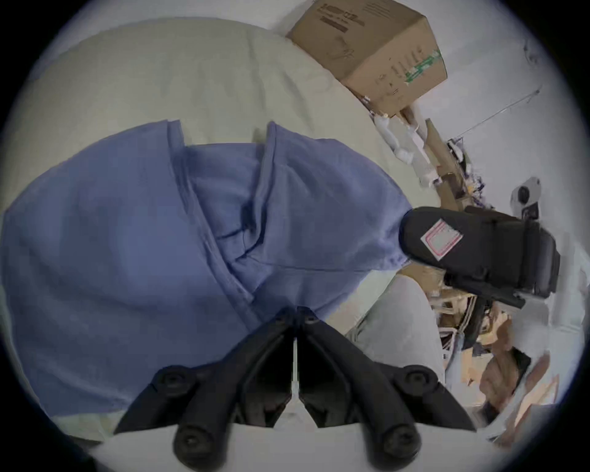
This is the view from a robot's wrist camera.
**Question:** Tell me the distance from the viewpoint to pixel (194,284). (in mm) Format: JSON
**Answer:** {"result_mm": 95}

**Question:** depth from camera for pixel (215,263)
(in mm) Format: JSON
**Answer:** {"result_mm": 101}

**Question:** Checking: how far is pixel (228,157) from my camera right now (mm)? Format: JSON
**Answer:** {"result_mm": 123}

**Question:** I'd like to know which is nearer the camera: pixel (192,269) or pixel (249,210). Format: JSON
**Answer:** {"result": "pixel (192,269)"}

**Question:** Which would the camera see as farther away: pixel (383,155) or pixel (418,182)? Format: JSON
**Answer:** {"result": "pixel (418,182)"}

